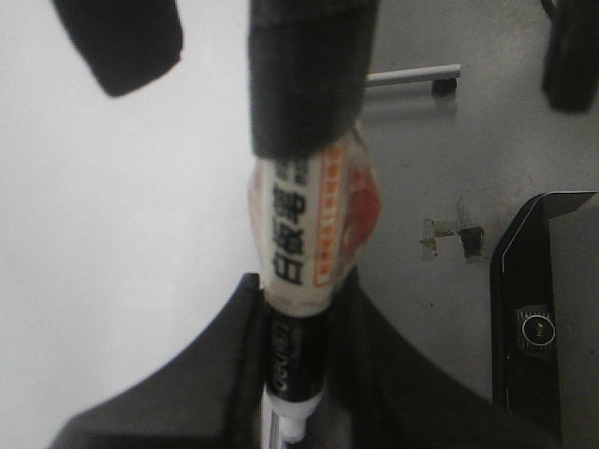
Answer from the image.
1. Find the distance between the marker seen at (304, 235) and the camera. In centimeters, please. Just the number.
8.8
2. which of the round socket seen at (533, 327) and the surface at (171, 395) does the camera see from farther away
round socket seen at (533, 327)
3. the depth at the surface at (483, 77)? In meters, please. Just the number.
1.115
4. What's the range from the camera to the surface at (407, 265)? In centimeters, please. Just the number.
104.1
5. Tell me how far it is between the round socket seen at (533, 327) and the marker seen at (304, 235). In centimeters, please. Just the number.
82.7
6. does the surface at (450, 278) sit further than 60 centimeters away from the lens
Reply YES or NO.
YES
